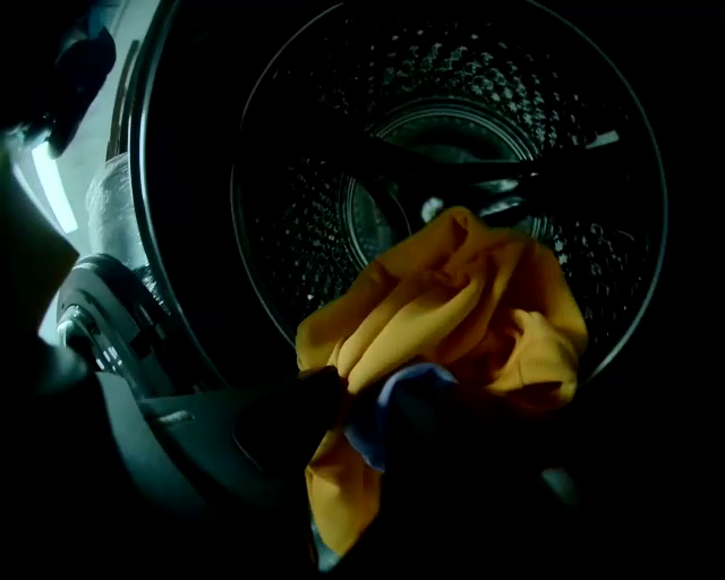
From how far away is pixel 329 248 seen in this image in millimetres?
443

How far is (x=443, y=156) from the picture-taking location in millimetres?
301

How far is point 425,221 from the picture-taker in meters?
0.418

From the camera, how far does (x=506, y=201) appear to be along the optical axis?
0.283 m

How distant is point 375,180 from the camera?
0.410 meters

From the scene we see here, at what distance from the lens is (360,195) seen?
17.87 inches

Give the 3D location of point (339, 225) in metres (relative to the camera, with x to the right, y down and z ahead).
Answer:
(-0.062, -0.181, 0.479)

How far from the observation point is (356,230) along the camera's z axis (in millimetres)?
511

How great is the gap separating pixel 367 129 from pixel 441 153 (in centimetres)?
20.1

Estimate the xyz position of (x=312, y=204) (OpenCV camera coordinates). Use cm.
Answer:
(-11.7, -20.2, 38.2)

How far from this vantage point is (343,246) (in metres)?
0.496

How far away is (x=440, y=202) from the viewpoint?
1.254ft

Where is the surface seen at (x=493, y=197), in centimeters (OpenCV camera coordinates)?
(29.2, -19.9, 29.4)
